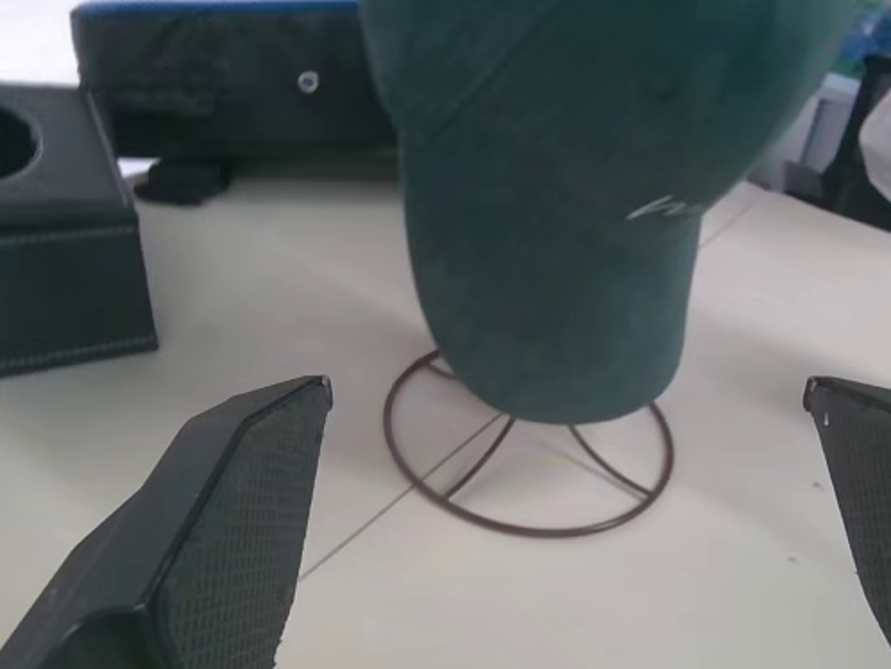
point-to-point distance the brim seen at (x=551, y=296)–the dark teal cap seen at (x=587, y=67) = 8.5 centimeters
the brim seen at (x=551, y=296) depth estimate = 25.4 centimeters
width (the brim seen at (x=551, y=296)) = 11.9 centimeters
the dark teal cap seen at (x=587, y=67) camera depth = 19.4 centimeters
